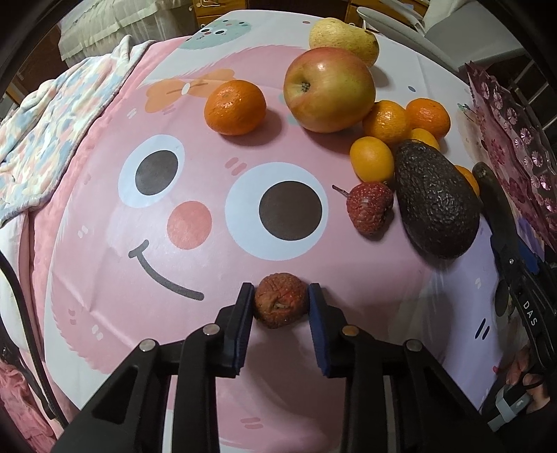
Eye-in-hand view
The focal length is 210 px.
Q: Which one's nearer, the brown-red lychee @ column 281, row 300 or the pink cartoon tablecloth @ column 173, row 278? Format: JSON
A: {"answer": "brown-red lychee"}
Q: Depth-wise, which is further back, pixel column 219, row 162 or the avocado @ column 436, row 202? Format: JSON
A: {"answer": "pixel column 219, row 162"}
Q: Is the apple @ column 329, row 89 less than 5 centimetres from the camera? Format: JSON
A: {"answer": false}
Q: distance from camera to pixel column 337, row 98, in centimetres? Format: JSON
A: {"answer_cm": 10.8}
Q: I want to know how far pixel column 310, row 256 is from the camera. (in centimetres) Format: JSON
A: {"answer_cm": 13.6}
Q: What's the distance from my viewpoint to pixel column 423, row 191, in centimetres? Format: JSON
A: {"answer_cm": 10.3}
